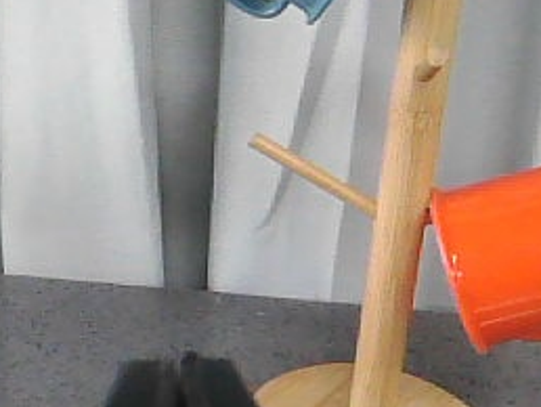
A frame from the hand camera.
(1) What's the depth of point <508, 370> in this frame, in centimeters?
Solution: Approximately 59.3 cm.
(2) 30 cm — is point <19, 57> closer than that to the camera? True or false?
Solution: false
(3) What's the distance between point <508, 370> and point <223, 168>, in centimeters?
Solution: It comes to 19.6 cm.
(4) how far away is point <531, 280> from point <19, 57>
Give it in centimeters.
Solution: ~31.6 cm
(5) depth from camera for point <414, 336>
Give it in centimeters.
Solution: 61.5 cm or so.
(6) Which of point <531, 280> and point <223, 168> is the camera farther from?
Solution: Point <223, 168> is deeper.
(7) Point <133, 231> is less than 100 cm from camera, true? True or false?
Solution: true
